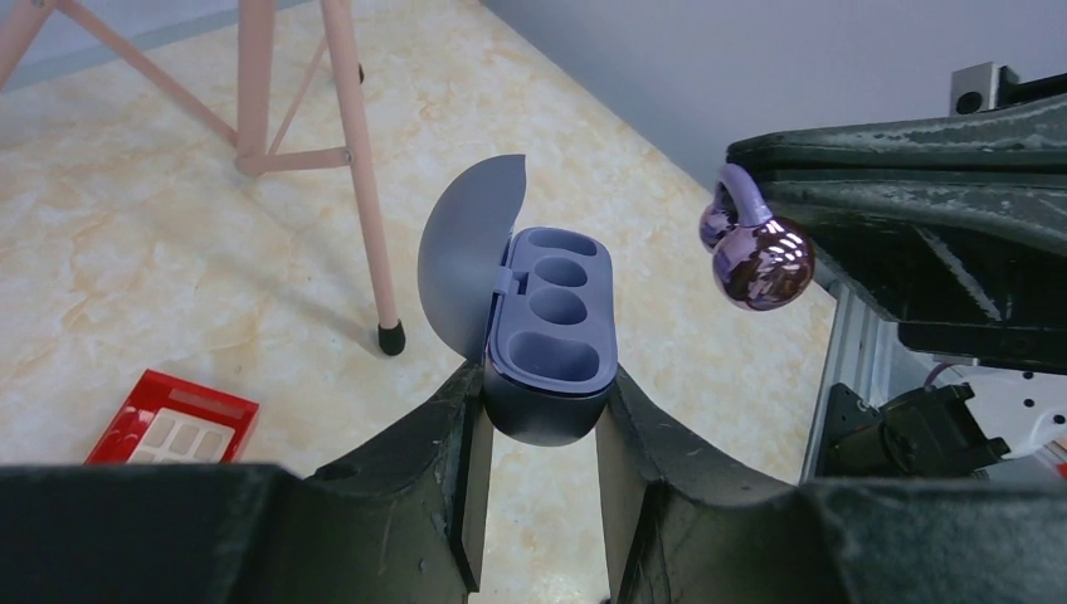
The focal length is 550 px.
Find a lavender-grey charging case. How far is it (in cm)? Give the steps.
Location: (512, 290)
Edges: (451, 182), (599, 415)
Apparent size = sqrt((599 - 451)^2 + (415 - 182)^2) = 276 px
Actual size: about 5.9 cm
Depth = focal length * actual size / apparent size = 550 * 5.9 / 276 = 11.8 cm
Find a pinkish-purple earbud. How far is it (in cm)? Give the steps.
Location: (761, 251)
Edges: (710, 204), (794, 297)
Apparent size = sqrt((794 - 710)^2 + (297 - 204)^2) = 125 px
Actual size: about 2.3 cm
Depth = focal length * actual size / apparent size = 550 * 2.3 / 125 = 10.1 cm
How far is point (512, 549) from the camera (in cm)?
38.1
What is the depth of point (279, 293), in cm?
40.1
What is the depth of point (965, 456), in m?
0.438
